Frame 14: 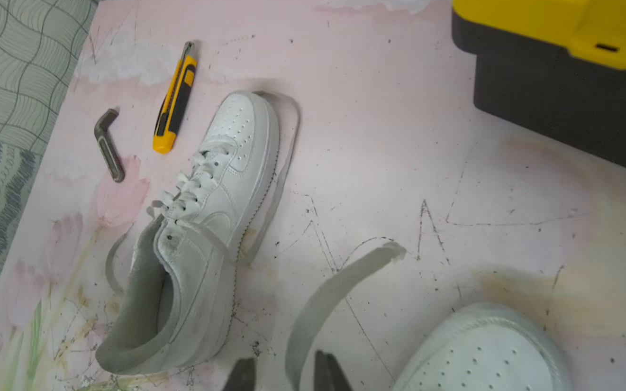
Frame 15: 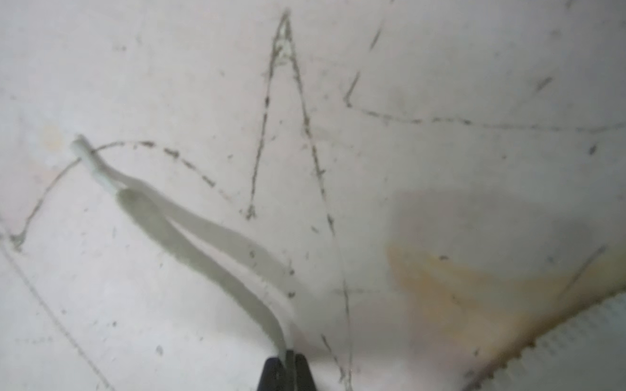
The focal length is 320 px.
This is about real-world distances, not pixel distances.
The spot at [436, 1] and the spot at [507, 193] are 5 centimetres apart.
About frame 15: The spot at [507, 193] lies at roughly 9 centimetres from the camera.
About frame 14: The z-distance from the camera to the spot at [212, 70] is 43 centimetres.
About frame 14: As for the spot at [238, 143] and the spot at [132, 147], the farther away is the spot at [132, 147].
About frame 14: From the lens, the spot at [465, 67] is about 31 centimetres away.
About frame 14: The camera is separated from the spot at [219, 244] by 29 centimetres.
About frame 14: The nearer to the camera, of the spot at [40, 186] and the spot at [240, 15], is the spot at [240, 15].
